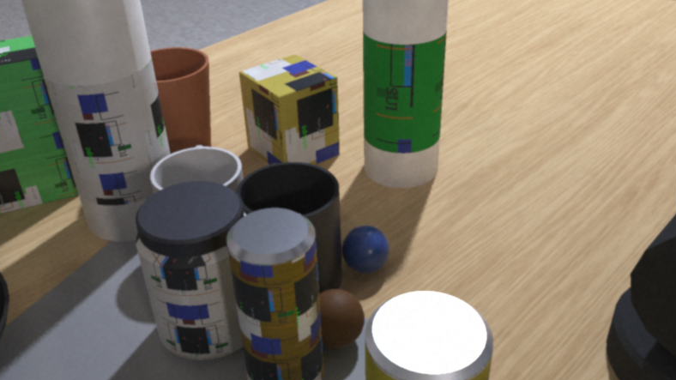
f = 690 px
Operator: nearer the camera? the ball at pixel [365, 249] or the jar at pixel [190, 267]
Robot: The jar
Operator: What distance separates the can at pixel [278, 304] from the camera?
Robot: Approximately 40.6 cm
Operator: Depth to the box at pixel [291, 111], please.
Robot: Approximately 67.0 cm
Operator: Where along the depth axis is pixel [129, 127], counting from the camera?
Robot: Approximately 56.5 cm
